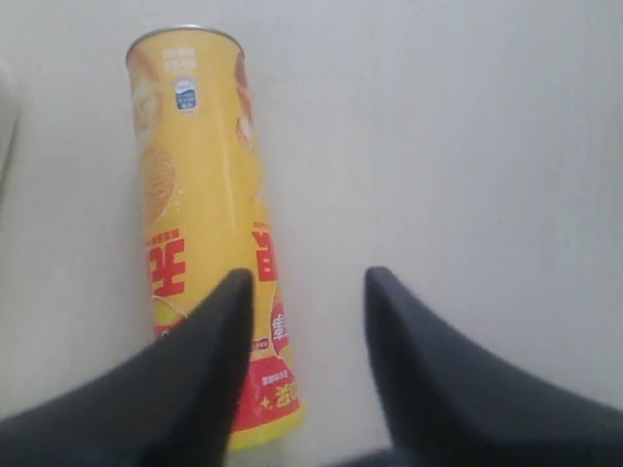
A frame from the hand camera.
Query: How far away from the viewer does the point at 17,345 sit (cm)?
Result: Depth: 28.1 cm.
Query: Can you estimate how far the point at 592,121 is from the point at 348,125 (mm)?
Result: Roughly 149 mm.
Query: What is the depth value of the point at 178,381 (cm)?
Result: Roughly 7.3 cm from the viewpoint.
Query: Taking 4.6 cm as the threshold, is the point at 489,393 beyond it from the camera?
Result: Yes.
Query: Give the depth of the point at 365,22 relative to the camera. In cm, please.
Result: Roughly 32.0 cm.
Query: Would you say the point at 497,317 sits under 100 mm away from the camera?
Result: No.
